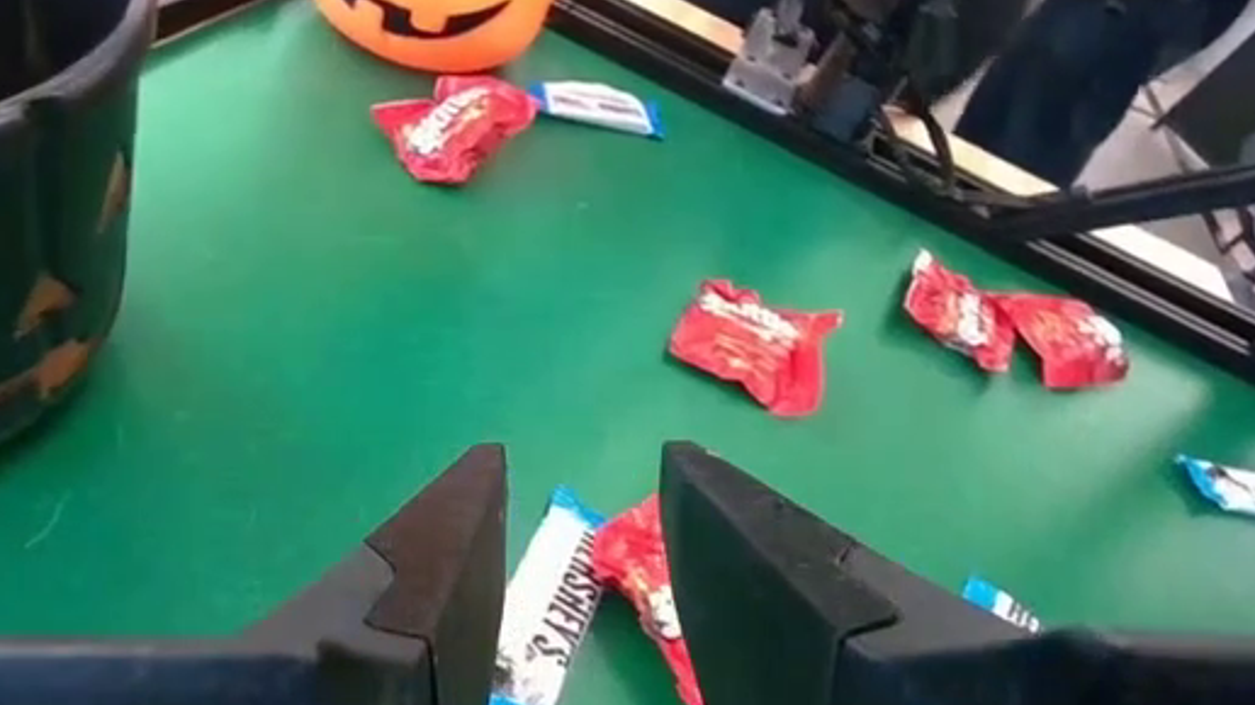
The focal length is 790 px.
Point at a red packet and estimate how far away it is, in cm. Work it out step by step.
Position in the image: (750, 341)
Edges: (676, 326), (824, 368)
Size in pixels = √((824 - 676)² + (368 - 326)²) = 154 px
Real size ≈ 7.4 cm
Depth = focal length · real size / size in pixels = 790 · 7.4 / 154 = 38.0 cm
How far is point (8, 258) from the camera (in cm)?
18.5
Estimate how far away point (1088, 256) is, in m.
0.57
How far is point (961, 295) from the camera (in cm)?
47.6
